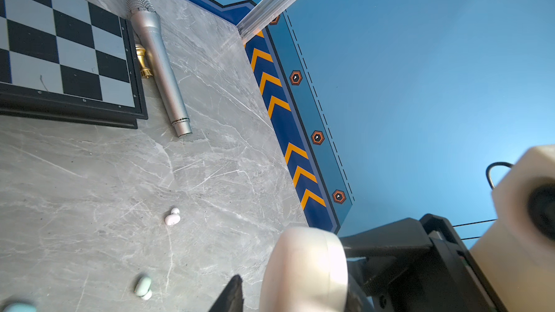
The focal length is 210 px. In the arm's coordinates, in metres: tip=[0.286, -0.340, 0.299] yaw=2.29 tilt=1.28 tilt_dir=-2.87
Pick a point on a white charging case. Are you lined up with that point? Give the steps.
White charging case: pixel (303, 286)
Going straight down, the gripper lands at: (75, 303)
Error right in the image: about -0.011 m, after correcting for the viewing angle (in raw pixels, the point is right of the landing spot)
Error up in the image: about -0.001 m
Image right, in the arm's axes = (cos(yaw), sin(yaw)) = (cos(2.29), sin(2.29)) = (-0.659, 0.752)
Image up, in the arm's axes = (-sin(yaw), cos(yaw)) = (-0.752, -0.659)
Move = error right * image right + error up * image up = -0.011 * (-0.659, 0.752) + (-0.001) * (-0.752, -0.659) = (0.008, -0.008) m
New position = tip + move = (0.286, -0.340) + (0.008, -0.008) = (0.294, -0.348) m
Distance to move = sqrt(0.008^2 + (-0.008)^2) = 0.011 m
Lined up (within 0.02 m)? 0.011 < 0.02, so yes
